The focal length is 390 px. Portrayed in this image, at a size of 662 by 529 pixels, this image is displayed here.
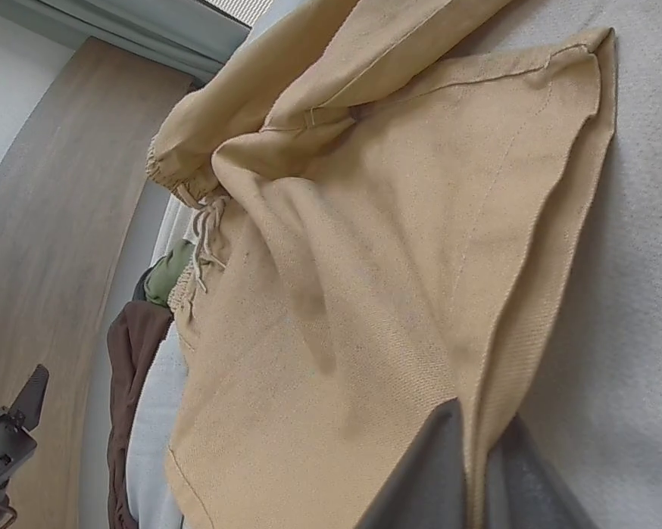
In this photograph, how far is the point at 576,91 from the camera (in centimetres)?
8.8

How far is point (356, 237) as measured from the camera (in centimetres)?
14.8

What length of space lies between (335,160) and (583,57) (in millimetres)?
130

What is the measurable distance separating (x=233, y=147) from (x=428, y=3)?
0.142 meters

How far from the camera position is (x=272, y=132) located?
0.714ft

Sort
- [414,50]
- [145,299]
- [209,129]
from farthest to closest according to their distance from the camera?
[145,299] > [209,129] > [414,50]

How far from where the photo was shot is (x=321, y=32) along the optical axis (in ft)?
0.812

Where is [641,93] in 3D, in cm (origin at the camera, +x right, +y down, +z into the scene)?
(7.8, -4.3, 7.2)

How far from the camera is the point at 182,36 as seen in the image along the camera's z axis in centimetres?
113.5

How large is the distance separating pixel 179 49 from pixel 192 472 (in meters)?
1.319

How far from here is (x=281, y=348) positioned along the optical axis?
7.27 inches

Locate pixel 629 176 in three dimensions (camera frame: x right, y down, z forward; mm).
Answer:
(71, -20, 74)

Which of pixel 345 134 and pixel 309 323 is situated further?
pixel 345 134

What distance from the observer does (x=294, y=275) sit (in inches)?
6.73

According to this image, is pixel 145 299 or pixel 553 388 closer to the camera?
pixel 553 388

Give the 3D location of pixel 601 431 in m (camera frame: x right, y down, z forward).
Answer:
(0.057, 0.041, 0.072)

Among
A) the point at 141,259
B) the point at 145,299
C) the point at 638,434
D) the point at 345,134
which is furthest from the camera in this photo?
the point at 141,259

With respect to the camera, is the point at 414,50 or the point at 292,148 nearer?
the point at 414,50

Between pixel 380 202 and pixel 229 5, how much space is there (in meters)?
1.328

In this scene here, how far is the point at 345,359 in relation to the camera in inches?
5.27

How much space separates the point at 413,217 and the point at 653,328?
82 millimetres

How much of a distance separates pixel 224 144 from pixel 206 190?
157 mm

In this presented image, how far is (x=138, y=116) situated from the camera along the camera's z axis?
1161 millimetres
